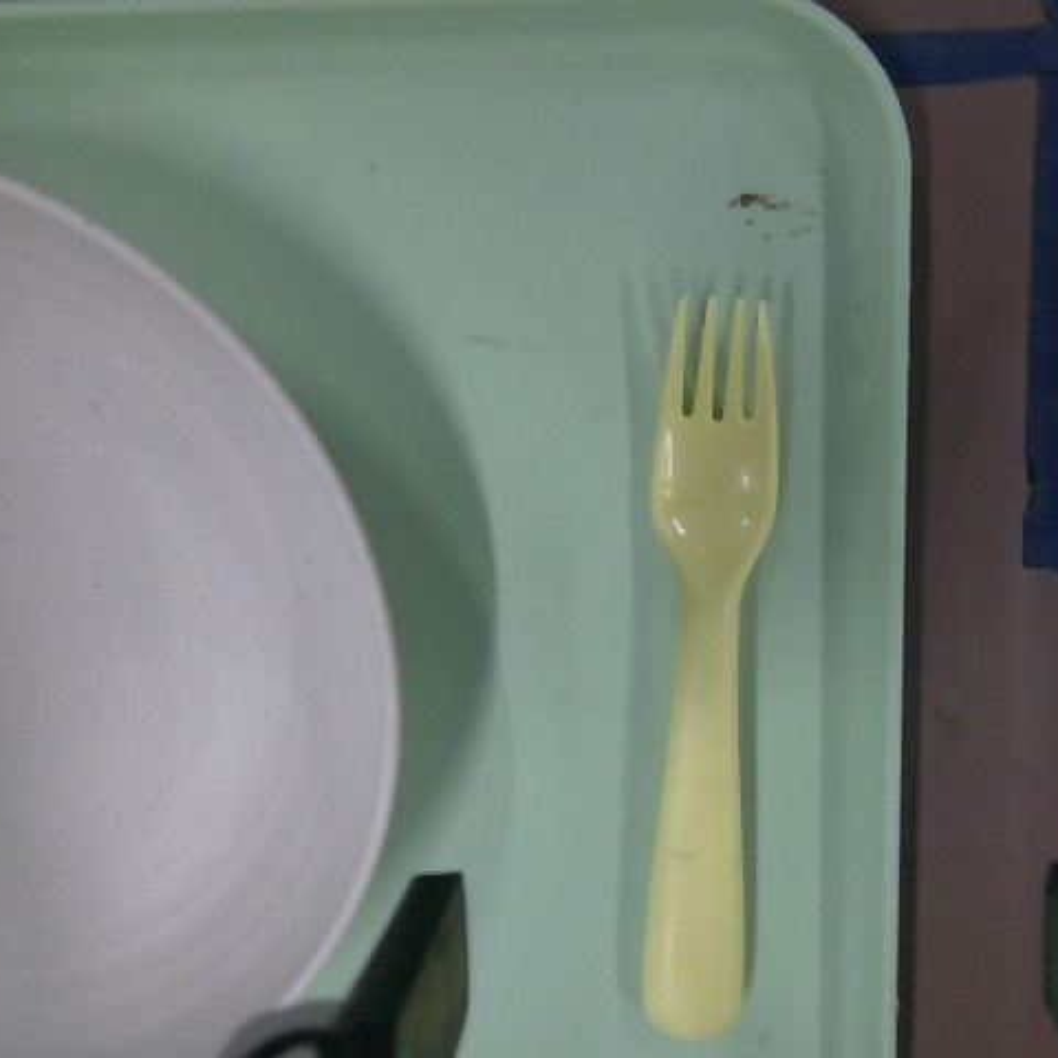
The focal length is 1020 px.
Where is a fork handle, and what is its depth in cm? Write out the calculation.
Position in the image: (693, 981)
Edges: (660, 814), (739, 814)
Size in pixels = 739 - 660 = 79 px
Physical size ≈ 1.7 cm
Distance from the camera = focal length * physical size / size in pixels = 1020 * 1.7 / 79 = 21.9 cm
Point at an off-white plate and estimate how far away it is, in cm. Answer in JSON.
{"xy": [181, 671], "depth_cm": 21.1}
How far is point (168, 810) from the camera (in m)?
0.217
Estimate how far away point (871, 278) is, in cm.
20.0
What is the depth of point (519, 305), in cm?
20.4
